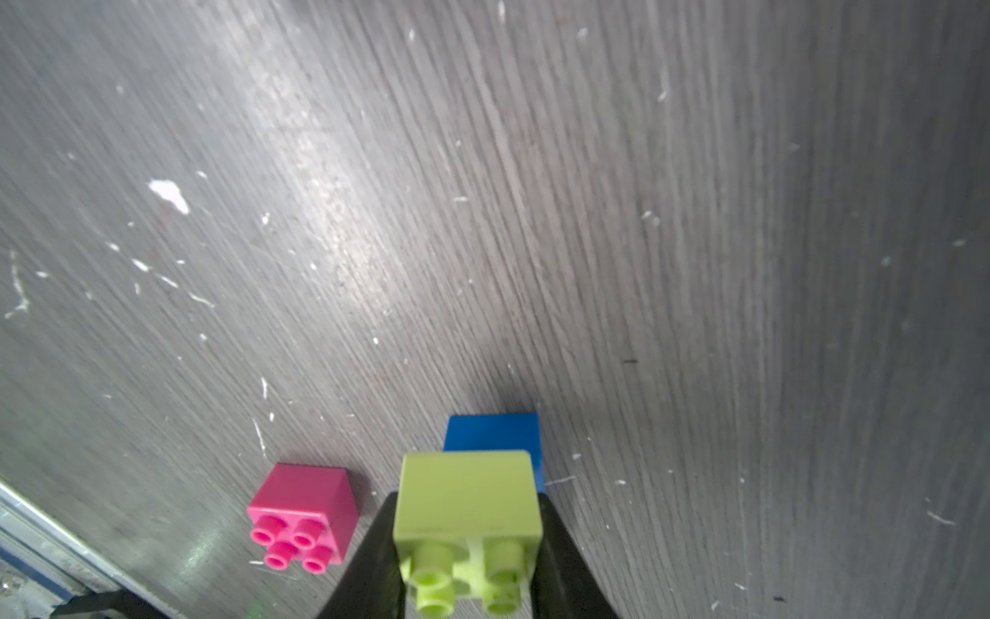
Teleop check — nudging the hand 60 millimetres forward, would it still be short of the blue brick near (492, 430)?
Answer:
no
